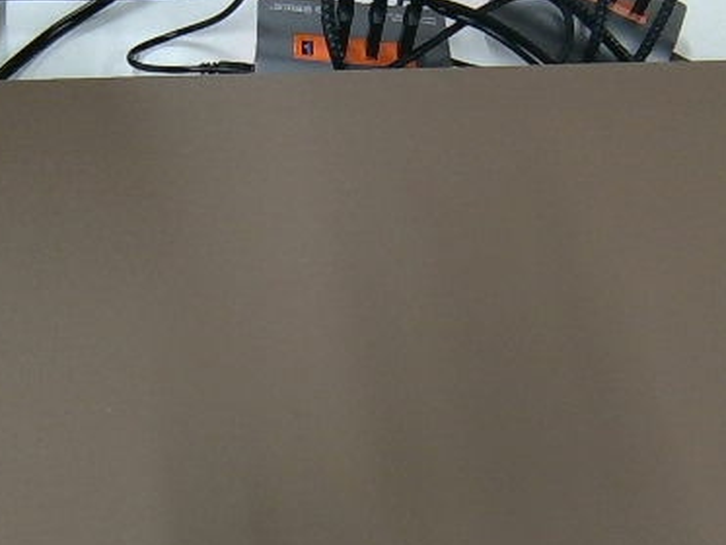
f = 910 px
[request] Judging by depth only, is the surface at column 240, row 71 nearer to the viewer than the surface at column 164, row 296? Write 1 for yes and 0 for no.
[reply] 0
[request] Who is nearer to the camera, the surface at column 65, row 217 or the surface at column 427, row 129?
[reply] surface at column 65, row 217
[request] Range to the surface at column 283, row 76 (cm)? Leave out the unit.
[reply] 34.8
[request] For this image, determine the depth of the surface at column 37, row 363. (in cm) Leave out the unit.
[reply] 27.8
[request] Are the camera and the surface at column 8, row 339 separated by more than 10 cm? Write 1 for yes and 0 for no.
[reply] 1
